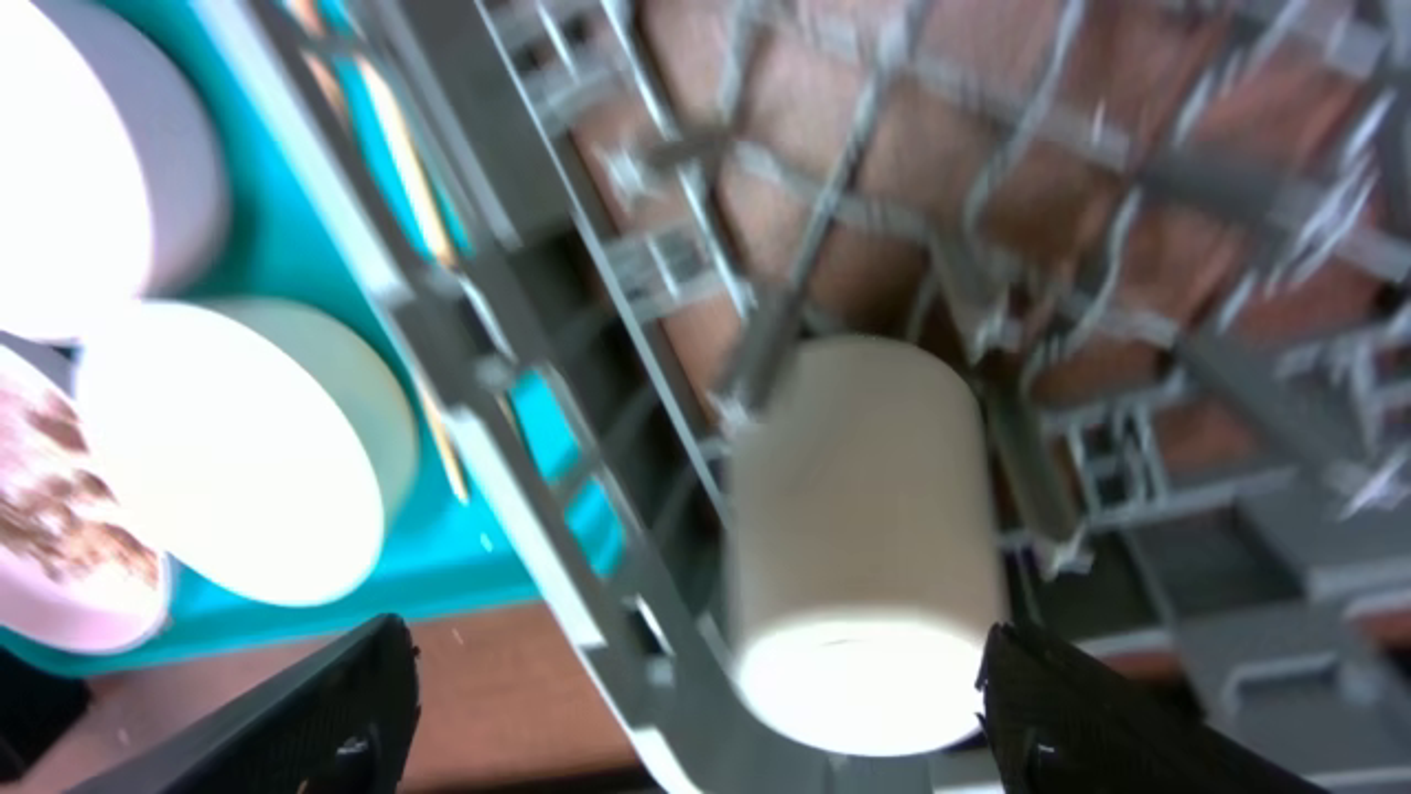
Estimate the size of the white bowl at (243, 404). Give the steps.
Physical size ≈ 12.0 cm
Opposite edges: (80, 353), (394, 510)
Size in pixels = √((394 − 80)² + (510 − 353)²) = 351 px
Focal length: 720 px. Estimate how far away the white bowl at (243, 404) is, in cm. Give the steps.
Distance from the camera = focal length × physical size / size in pixels = 720 × 12.0 / 351 = 24.6 cm
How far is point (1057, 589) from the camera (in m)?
0.209
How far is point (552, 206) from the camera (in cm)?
20.6
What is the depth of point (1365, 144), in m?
0.171
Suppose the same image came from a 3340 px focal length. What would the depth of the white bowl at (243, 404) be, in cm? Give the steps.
Distance from the camera = focal length × physical size / size in pixels = 3340 × 12.0 / 351 = 114.2 cm
